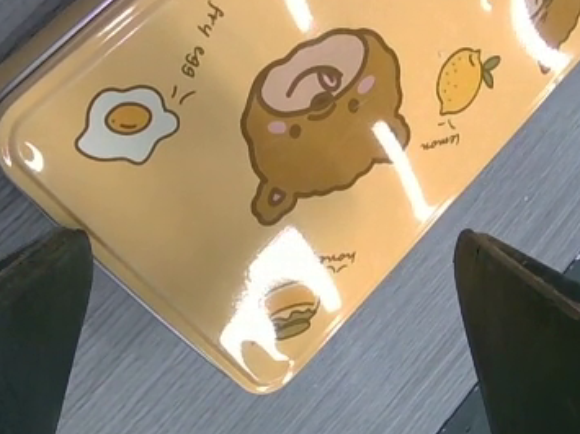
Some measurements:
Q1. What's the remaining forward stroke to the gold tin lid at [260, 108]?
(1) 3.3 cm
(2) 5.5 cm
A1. (1) 3.3 cm

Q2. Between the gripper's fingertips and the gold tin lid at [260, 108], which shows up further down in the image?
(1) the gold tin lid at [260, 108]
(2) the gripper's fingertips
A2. (2) the gripper's fingertips

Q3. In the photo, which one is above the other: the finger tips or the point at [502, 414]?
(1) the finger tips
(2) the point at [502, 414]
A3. (1) the finger tips

